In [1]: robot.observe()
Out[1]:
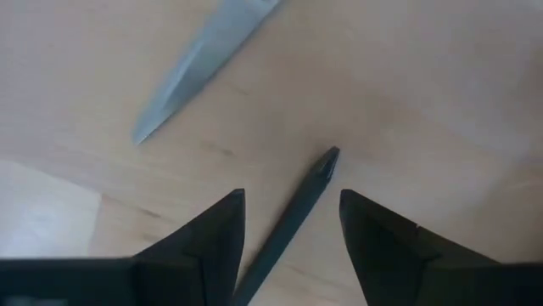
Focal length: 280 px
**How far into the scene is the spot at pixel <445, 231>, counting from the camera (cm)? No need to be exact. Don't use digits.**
Thirteen centimetres.

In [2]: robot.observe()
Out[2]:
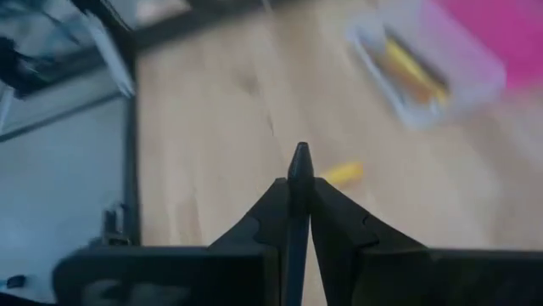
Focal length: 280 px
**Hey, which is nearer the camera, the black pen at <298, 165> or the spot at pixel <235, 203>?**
The black pen at <298, 165>.

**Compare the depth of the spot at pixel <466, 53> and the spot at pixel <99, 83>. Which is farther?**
The spot at pixel <99, 83>.

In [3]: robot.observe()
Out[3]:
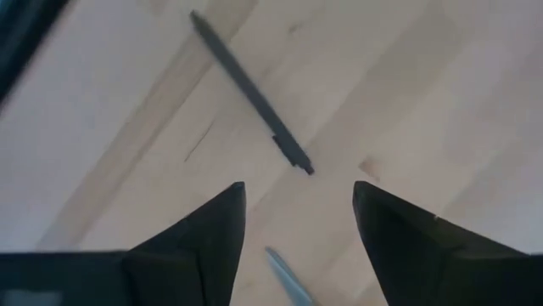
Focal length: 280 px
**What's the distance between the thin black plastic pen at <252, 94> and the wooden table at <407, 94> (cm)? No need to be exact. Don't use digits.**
Twelve centimetres.

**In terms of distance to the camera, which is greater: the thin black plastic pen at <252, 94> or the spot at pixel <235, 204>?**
The thin black plastic pen at <252, 94>.

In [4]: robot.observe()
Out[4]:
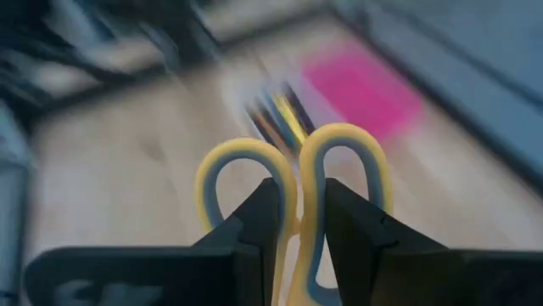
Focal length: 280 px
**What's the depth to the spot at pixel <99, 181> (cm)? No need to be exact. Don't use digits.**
Forty-seven centimetres.

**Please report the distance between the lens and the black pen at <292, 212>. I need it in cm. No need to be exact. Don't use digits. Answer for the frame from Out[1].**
Twelve centimetres.

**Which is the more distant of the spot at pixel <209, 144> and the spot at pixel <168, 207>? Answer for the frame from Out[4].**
The spot at pixel <209, 144>.

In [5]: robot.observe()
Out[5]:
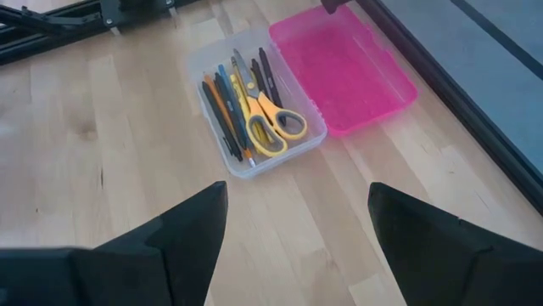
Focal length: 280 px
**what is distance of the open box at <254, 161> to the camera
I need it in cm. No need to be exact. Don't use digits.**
Thirty-six centimetres.

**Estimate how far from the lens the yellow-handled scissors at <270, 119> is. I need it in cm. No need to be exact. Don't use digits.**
Thirty-seven centimetres.

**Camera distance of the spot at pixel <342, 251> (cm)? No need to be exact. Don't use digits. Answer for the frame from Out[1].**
Fourteen centimetres.

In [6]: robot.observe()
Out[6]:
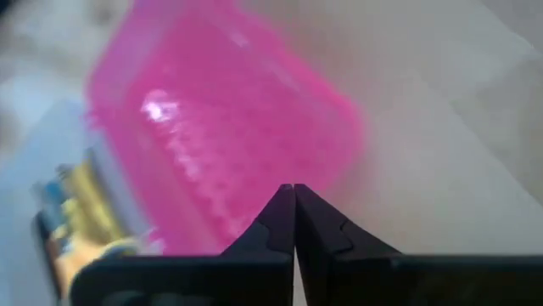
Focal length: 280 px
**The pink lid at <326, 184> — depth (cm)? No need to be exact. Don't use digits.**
Sixteen centimetres.

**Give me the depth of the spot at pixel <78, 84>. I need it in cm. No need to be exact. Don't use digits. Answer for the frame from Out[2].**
Fifty-nine centimetres.

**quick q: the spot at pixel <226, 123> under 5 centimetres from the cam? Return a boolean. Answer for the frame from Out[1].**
False

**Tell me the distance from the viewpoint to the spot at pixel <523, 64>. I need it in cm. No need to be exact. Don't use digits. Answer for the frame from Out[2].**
Thirty-seven centimetres.

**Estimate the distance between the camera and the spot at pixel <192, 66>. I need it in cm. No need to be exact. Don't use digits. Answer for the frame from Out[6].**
Twenty-three centimetres.

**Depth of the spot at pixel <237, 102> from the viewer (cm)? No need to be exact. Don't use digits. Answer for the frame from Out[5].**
Forty centimetres.

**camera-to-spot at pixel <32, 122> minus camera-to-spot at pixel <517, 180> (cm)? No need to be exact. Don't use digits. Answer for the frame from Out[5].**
Nine centimetres.

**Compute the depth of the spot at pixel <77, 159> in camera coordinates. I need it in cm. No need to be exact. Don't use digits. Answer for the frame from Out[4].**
Fifty centimetres.

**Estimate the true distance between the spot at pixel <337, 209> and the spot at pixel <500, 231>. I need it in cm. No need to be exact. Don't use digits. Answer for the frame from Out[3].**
Seventeen centimetres.

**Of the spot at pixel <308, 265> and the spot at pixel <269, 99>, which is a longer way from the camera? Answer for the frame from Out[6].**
The spot at pixel <269, 99>.

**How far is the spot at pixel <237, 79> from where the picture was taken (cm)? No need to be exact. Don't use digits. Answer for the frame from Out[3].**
Twenty centimetres.

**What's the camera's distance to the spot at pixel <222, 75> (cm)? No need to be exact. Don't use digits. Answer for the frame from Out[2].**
Fifty centimetres.

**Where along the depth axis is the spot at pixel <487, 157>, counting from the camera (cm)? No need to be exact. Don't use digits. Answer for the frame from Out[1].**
Eleven centimetres.

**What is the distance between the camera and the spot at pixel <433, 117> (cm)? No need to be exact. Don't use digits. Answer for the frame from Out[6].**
Fifteen centimetres.

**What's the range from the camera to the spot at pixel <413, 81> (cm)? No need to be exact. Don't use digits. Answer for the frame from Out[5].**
Forty-one centimetres.

